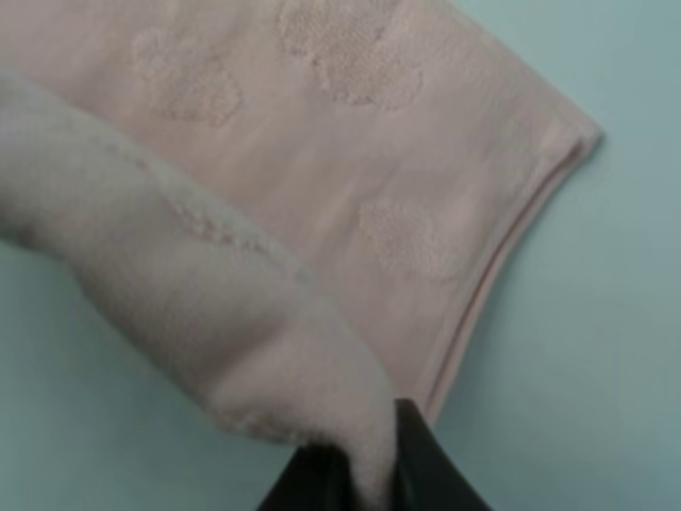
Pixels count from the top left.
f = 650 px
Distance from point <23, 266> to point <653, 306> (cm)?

21.8 cm.

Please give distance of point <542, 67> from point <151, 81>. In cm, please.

13.8 cm.

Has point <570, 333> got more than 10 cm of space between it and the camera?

Yep.

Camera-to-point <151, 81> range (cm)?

21.0 cm.

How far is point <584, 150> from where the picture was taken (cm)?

23.7 cm.

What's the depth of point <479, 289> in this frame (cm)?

22.6 cm.

